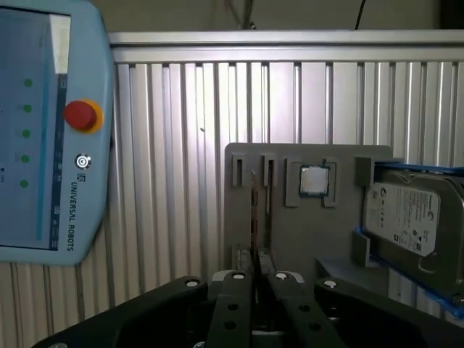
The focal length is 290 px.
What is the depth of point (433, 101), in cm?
35.5
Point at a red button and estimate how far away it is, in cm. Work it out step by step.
Position in the image: (80, 114)
Endpoints: (70, 125), (90, 105)
Size in pixels = sqrt((90 - 70)^2 + (125 - 105)^2) = 28 px
Real size ≈ 2.9 cm
Distance = focal length * real size / size in pixels = 290 * 2.9 / 28 = 30.0 cm
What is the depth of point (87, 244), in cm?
32.5
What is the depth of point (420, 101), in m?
0.355
